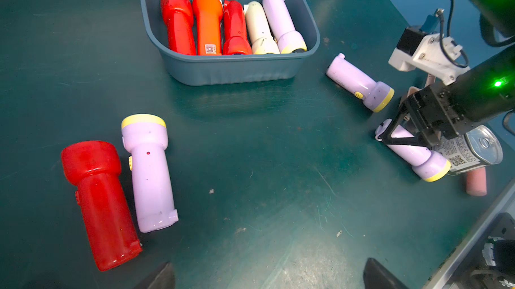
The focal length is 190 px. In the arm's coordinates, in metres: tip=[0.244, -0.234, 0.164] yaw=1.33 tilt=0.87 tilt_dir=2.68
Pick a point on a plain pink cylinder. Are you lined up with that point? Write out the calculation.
Plain pink cylinder: at (477, 183)
Spot straight below the gripper: (236, 239)
Error right in the image ≈ 0.410 m
Error up in the image ≈ 0.081 m
Image right, in the arm's axes = (cos(yaw), sin(yaw)) = (cos(1.33), sin(1.33)) = (0.238, 0.971)
Image up, in the arm's axes = (-sin(yaw), cos(yaw)) = (-0.971, 0.238)
Move = error right × image right + error up × image up = 0.410 × (0.238, 0.971) + 0.081 × (-0.971, 0.238) = (0.019, 0.417) m
New position = tip + move = (0.244, -0.234) + (0.019, 0.417) = (0.263, 0.183) m
Distance to move = √(0.019² + 0.417²) = 0.417 m
Lined up (within 0.02 m)? 0.417 ≥ 0.02, so no
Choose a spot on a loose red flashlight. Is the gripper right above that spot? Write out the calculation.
Loose red flashlight: at (99, 204)
Spot straight below the gripper: (236, 239)
Error right in the image ≈ -0.134 m
Error up in the image ≈ 0.032 m
Image right, in the arm's axes = (cos(yaw), sin(yaw)) = (cos(1.33), sin(1.33)) = (0.238, 0.971)
Image up, in the arm's axes = (-sin(yaw), cos(yaw)) = (-0.971, 0.238)
Move = error right × image right + error up × image up = -0.134 × (0.238, 0.971) + 0.032 × (-0.971, 0.238) = (-0.063, -0.122) m
New position = tip + move = (0.244, -0.234) + (-0.063, -0.122) = (0.181, -0.356) m
Distance to move = √((-0.063)² + (-0.122)²) = 0.137 m
Lined up (within 0.02 m)? 0.137 ≥ 0.02, so no
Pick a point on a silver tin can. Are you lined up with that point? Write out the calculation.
Silver tin can: at (475, 148)
Spot straight below the gripper: (236, 239)
Error right in the image ≈ 0.360 m
Error up in the image ≈ 0.122 m
Image right, in the arm's axes = (cos(yaw), sin(yaw)) = (cos(1.33), sin(1.33)) = (0.238, 0.971)
Image up, in the arm's axes = (-sin(yaw), cos(yaw)) = (-0.971, 0.238)
Move = error right × image right + error up × image up = 0.360 × (0.238, 0.971) + 0.122 × (-0.971, 0.238) = (-0.033, 0.379) m
New position = tip + move = (0.244, -0.234) + (-0.033, 0.379) = (0.211, 0.145) m
Distance to move = √((-0.033)² + 0.379²) = 0.380 m
Lined up (within 0.02 m)? 0.380 ≥ 0.02, so no
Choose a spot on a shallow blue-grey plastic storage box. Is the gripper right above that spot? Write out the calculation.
Shallow blue-grey plastic storage box: at (231, 70)
Spot straight below the gripper: (236, 239)
Error right in the image ≈ -0.024 m
Error up in the image ≈ 0.198 m
Image right, in the arm's axes = (cos(yaw), sin(yaw)) = (cos(1.33), sin(1.33)) = (0.238, 0.971)
Image up, in the arm's axes = (-sin(yaw), cos(yaw)) = (-0.971, 0.238)
Move = error right × image right + error up × image up = -0.024 × (0.238, 0.971) + 0.198 × (-0.971, 0.238) = (-0.198, 0.024) m
New position = tip + move = (0.244, -0.234) + (-0.198, 0.024) = (0.046, -0.210) m
Distance to move = √((-0.198)² + 0.024²) = 0.199 m
Lined up (within 0.02 m)? 0.199 ≥ 0.02, so no
